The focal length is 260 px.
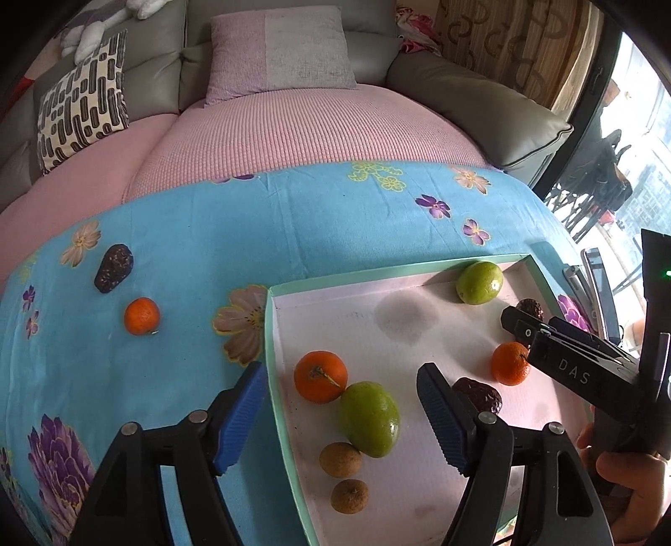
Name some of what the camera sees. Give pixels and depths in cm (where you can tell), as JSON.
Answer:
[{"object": "blue floral cloth", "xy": [201, 235], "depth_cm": 24.0}, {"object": "pink knitted cover", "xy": [293, 130], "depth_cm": 37.3}, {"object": "black-and-white patterned cushion", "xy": [81, 105]}, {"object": "shallow tray", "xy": [270, 336], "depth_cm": 17.0}, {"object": "grey sofa", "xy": [474, 96], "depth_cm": 44.0}, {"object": "pink cushion", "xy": [281, 50]}]

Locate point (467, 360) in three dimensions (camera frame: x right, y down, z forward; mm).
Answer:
(112, 56, 201)

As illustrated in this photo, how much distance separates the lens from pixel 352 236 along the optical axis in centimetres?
25.7

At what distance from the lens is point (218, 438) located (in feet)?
0.21

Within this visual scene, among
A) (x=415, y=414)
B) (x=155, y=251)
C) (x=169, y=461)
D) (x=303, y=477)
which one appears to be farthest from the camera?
(x=155, y=251)

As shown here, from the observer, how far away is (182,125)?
40.4 cm

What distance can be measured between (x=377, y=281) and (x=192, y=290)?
168mm

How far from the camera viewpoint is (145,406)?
15.2 cm

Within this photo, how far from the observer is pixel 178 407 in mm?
158

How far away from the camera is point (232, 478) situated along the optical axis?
0.14 metres

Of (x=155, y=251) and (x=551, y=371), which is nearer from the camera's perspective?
(x=551, y=371)

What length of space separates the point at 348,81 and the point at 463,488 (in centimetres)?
81.6

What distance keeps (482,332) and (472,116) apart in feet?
1.84

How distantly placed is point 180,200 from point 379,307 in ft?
0.89

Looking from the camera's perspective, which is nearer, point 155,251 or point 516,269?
point 155,251

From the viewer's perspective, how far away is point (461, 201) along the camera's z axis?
317 mm

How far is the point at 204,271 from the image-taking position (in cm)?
22.1

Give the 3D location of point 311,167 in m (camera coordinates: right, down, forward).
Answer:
(-0.039, -0.174, 0.317)
